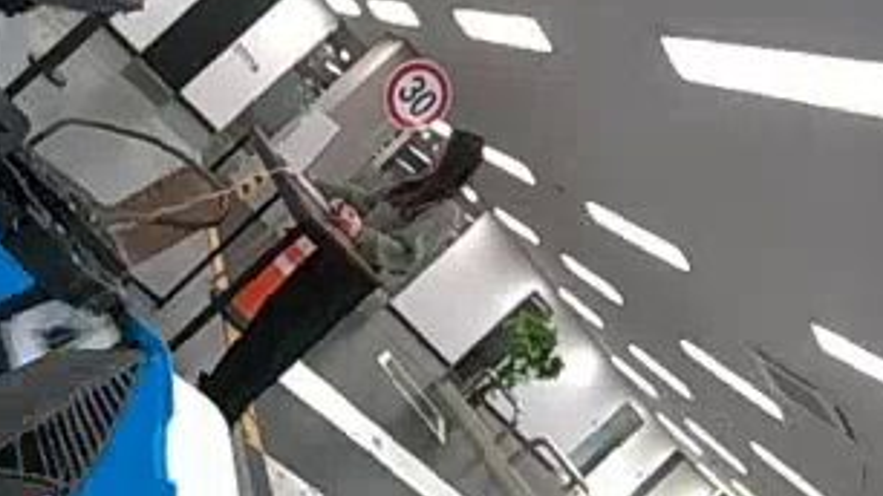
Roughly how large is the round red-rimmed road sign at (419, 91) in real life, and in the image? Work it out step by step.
Actual size ≈ 45.6 cm
Edge pixels: (385, 109), (447, 78)
Apparent size = √((447 − 385)² + (109 − 78)²) = 69 px
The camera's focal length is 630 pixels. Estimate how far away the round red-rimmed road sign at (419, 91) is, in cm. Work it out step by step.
Depth = focal length × actual size / apparent size = 630 × 45.6 / 69 = 416.3 cm
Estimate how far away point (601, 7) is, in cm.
328.5
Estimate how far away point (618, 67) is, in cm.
358.1
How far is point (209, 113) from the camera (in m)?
7.688
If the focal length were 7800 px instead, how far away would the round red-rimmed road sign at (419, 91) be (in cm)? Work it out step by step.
Depth = focal length × actual size / apparent size = 7800 × 45.6 / 69 = 5154.8 cm
